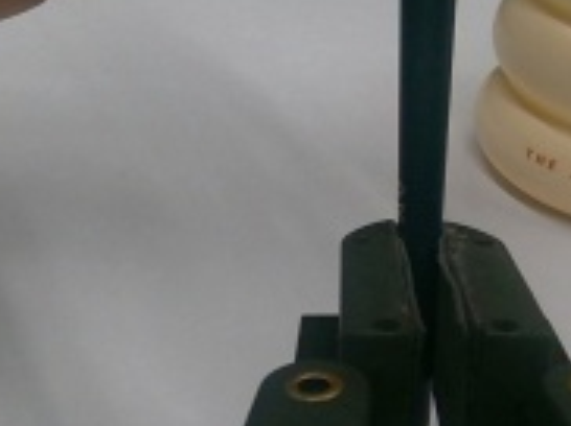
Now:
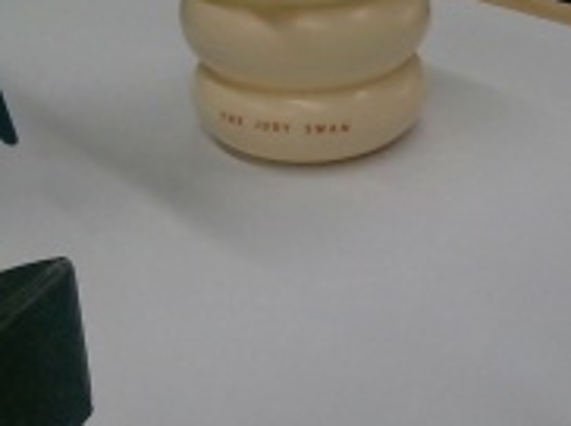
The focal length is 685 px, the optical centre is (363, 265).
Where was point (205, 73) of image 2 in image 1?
[508, 96]
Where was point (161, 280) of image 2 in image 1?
hidden
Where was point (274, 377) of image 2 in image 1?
out of view
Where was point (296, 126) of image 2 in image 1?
out of view
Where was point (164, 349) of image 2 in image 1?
out of view
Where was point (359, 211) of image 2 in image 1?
out of view
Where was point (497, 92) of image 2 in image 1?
out of view
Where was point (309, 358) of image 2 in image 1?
out of view
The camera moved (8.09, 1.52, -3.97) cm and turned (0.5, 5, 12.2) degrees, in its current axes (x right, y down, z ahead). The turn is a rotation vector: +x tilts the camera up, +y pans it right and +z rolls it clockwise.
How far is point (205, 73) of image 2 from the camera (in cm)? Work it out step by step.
Match in image 1: (508, 96)
Lens distortion: small
Without the rotation = (508, 96) rotated by (-0.5, -5, -12.2) degrees = (409, 84)
Disparity in x = 409 - 205 = 204 px
Pixels from centre = 409 - 363 = 46 px
Depth = (focal length * move right - pixels from centre * move ahead) / disparity = (685 * 8.09 - 46 * (-3.97)) / 204 = (5541.65 - (-182.62)) / 204 = 5724.27 / 204 = 28.1 cm
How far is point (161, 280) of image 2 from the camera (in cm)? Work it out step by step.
Match in image 1: hidden, so can't triangulate
Depth ≈ 22.4 cm
